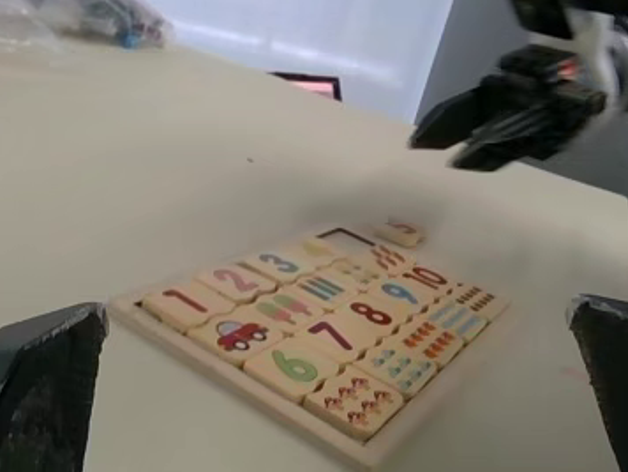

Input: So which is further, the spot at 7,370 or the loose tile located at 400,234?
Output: loose tile located at 400,234
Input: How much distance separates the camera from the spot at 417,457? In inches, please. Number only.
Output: 9.8
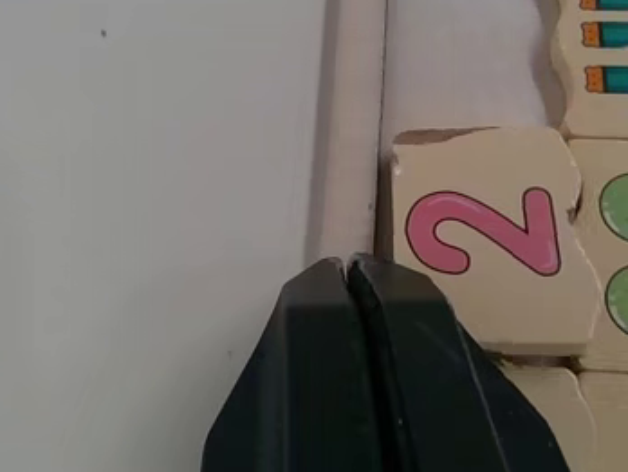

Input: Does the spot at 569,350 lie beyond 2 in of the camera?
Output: yes
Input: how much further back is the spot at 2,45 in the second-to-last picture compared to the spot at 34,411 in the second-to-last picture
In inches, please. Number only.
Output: 20.4
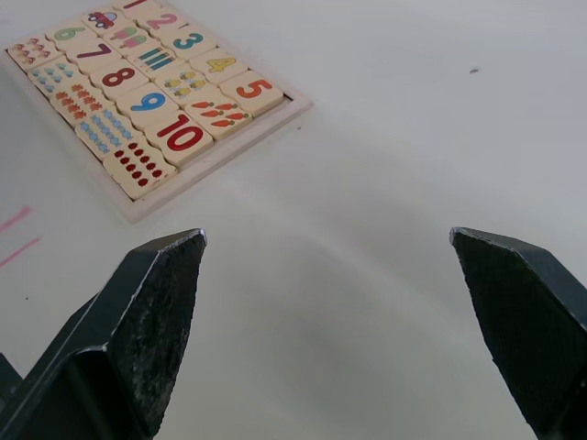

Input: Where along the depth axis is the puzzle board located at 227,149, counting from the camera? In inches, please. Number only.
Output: 7.9
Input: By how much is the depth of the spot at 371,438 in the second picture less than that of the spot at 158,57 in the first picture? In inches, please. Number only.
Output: 28.8
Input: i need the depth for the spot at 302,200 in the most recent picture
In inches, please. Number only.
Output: 7.2
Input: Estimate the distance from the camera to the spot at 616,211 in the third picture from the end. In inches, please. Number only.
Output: 27.4
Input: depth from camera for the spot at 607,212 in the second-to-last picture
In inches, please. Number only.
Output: 4.2
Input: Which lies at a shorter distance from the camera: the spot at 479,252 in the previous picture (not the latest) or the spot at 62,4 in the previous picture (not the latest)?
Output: spot at 479,252 in the previous picture (not the latest)
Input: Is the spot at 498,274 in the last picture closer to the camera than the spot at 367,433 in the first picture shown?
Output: yes
